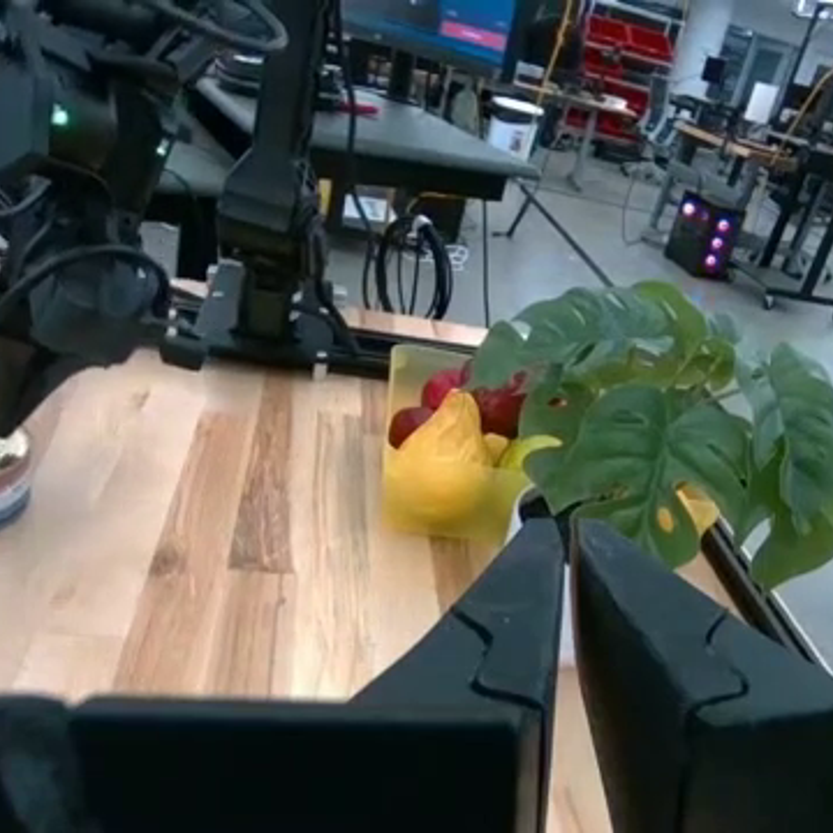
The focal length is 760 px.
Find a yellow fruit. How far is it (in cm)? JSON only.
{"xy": [438, 473], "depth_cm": 52.0}
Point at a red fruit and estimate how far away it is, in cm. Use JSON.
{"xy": [408, 419], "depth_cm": 57.3}
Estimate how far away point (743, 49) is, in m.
5.339
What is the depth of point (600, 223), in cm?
549.3
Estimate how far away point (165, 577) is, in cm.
44.4
